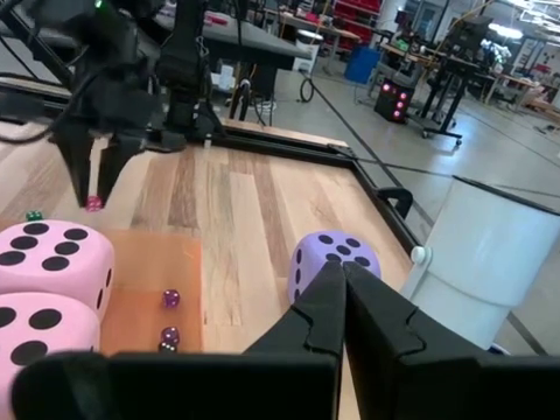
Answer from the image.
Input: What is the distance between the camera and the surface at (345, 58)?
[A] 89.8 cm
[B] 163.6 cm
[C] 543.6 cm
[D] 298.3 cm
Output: [C] 543.6 cm
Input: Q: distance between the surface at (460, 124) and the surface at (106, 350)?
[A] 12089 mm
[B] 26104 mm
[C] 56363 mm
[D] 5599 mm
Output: [D] 5599 mm
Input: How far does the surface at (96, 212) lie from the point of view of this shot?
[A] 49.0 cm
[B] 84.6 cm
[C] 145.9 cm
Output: [A] 49.0 cm
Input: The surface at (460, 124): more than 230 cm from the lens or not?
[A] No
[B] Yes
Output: [B] Yes
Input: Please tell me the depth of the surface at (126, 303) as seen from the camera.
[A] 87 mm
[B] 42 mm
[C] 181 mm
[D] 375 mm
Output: [D] 375 mm
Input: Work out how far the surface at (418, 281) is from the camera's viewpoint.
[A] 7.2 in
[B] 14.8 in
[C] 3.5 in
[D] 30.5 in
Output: [B] 14.8 in
